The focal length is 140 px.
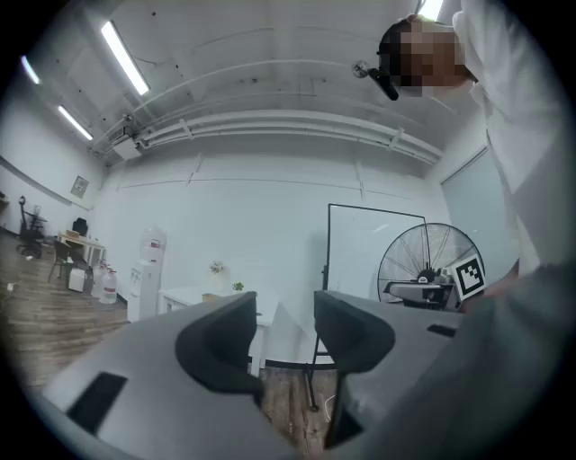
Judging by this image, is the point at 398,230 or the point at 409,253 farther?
the point at 398,230

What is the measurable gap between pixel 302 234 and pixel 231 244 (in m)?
0.829

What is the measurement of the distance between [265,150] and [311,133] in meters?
0.769

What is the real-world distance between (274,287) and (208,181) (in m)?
1.749

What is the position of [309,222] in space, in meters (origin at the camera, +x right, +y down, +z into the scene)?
(0.262, -0.041, 1.562)

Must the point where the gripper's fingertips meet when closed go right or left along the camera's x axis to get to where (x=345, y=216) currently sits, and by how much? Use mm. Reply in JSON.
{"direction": "right", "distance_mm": 556}

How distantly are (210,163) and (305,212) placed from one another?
1728 mm

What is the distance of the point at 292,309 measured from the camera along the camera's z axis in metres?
1.258

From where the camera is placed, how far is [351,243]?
45.52 inches

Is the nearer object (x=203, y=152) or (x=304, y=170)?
(x=304, y=170)

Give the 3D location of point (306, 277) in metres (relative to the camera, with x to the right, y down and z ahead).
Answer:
(0.208, 0.546, 1.364)

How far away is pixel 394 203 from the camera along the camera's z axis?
1643mm

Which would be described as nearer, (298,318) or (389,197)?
(298,318)

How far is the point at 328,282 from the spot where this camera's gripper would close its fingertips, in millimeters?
1088

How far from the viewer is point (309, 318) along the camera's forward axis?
1.224m

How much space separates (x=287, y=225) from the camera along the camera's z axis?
155.4 cm

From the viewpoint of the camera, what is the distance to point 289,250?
57.47 inches

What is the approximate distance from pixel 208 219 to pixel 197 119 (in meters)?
1.454

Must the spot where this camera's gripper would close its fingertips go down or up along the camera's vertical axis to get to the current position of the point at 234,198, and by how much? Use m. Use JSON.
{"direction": "up", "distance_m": 0.418}

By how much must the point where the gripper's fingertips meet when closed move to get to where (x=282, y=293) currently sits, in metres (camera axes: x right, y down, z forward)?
(-0.056, 0.653, 1.204)

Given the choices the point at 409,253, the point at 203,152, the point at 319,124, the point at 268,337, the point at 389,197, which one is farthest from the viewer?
the point at 203,152

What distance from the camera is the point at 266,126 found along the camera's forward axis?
153.8 cm

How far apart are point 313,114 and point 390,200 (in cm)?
156.3

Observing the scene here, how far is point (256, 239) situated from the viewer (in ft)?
4.926

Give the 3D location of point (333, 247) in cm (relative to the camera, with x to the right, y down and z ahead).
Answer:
(41.3, 19.3, 114.8)

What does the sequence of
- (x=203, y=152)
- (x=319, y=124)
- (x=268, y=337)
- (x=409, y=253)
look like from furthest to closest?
(x=203, y=152)
(x=319, y=124)
(x=268, y=337)
(x=409, y=253)

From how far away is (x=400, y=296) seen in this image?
0.186 m
